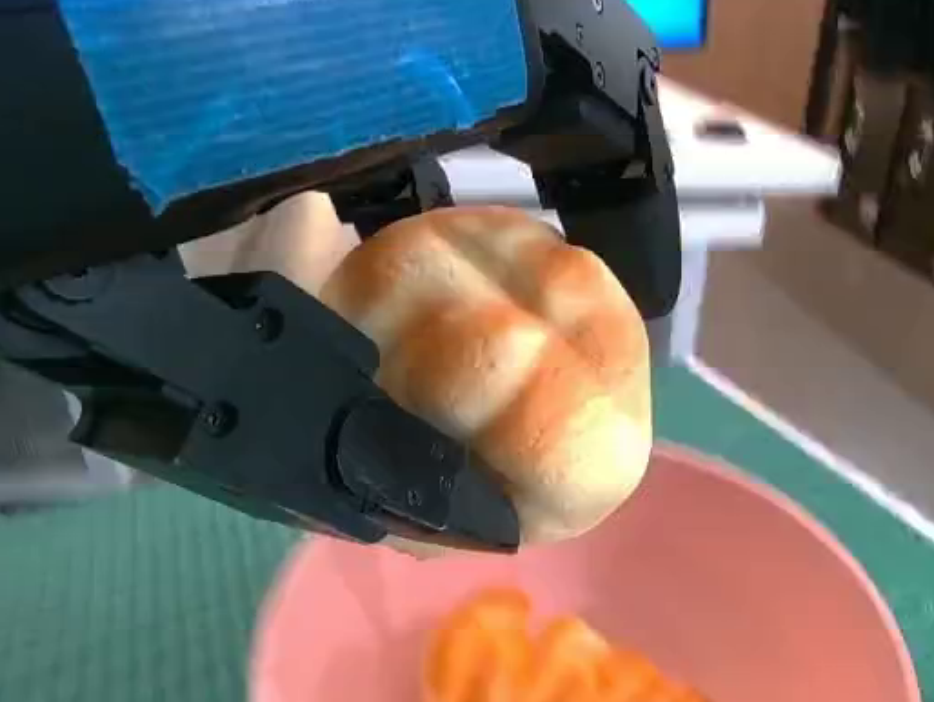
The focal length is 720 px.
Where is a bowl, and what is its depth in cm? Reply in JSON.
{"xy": [791, 582], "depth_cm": 26.9}
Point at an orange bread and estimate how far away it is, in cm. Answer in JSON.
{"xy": [566, 691], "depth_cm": 22.5}
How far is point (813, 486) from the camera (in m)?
0.435
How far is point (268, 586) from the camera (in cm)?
34.2
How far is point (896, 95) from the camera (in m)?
2.770
